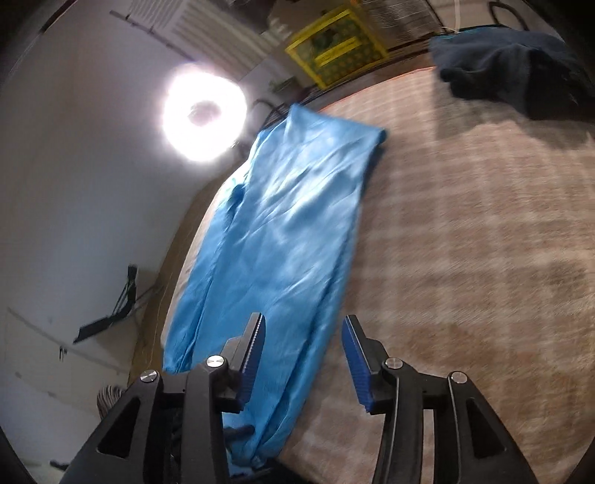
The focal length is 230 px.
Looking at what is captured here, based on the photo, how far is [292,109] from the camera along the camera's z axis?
0.486m

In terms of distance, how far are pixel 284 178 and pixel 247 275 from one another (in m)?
0.184

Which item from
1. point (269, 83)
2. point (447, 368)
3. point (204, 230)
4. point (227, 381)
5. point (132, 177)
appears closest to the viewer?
point (227, 381)

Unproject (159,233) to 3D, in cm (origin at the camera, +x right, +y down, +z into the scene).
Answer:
(-164.6, -26.0, 234.1)

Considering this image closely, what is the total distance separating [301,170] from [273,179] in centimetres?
7.6

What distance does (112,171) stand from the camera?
1.793 metres

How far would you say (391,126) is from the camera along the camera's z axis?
25.8 centimetres

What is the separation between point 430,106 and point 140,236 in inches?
109.93

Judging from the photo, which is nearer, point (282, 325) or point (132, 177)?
point (282, 325)

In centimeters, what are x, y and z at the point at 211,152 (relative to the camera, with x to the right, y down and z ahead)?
(-32.3, -38.4, 74.2)

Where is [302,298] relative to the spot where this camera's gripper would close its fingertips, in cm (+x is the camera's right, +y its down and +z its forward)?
(0.3, 0.5, 8.9)

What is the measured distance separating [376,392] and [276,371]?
158 mm

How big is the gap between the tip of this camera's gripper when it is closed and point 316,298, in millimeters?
80

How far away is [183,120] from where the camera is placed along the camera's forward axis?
646 mm

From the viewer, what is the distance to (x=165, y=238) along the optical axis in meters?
2.397

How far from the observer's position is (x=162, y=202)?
231.8 centimetres

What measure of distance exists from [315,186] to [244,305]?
0.188 m

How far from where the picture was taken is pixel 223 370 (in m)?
0.068

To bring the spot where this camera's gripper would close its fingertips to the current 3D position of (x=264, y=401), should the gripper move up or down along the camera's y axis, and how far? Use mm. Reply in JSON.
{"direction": "down", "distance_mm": 108}

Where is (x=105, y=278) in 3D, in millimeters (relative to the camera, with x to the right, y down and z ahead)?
(-2162, 256, 1868)

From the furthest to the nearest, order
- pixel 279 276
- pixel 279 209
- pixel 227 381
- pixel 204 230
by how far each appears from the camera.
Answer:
pixel 204 230 > pixel 279 209 > pixel 279 276 > pixel 227 381

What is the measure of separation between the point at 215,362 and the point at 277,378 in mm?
145

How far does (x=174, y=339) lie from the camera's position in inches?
16.87

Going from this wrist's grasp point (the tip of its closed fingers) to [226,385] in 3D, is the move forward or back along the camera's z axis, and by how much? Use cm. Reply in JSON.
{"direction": "back", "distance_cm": 6.4}

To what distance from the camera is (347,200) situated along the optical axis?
243mm

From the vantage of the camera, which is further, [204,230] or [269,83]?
[269,83]

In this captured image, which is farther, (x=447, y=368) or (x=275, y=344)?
(x=275, y=344)
